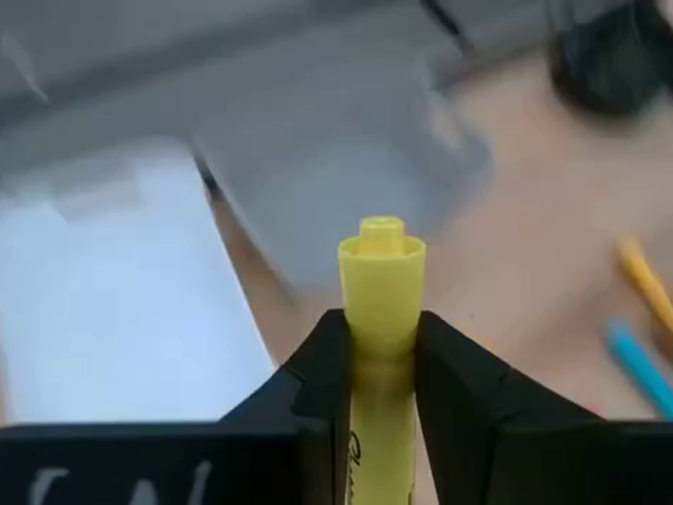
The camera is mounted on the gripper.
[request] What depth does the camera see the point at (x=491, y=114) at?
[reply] That's 48.5 centimeters.
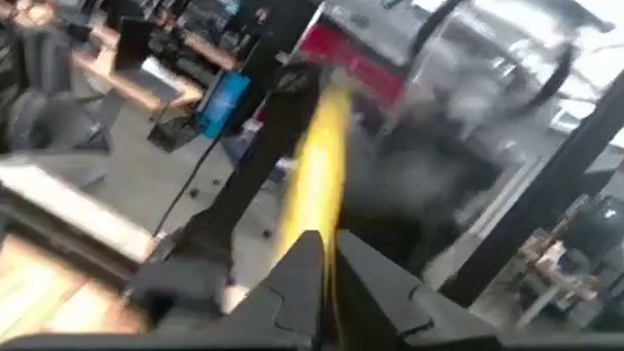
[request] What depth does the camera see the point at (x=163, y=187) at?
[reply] That's 290.3 centimeters.
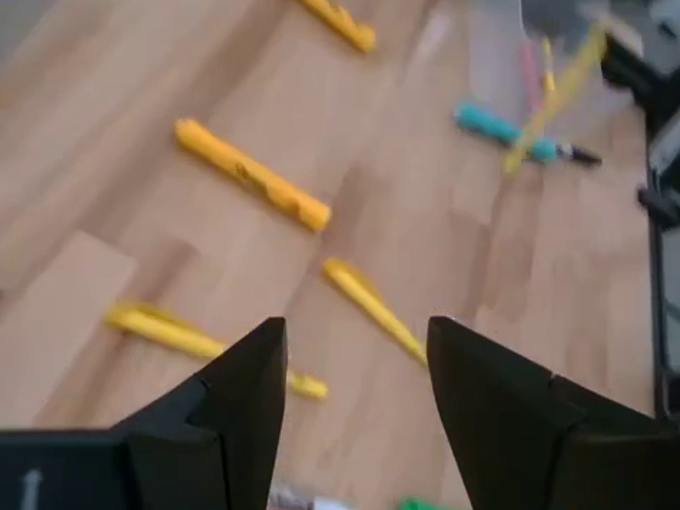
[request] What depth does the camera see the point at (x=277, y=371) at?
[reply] That's 8.7 centimeters.
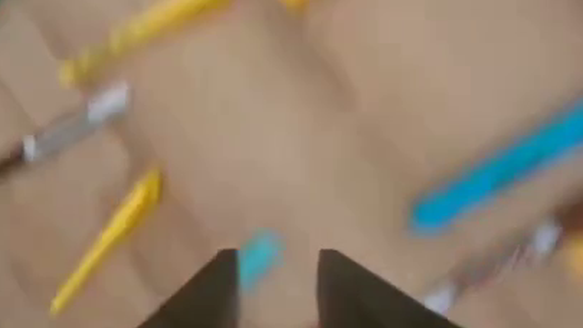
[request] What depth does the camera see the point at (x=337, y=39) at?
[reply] That's 27.3 centimeters.
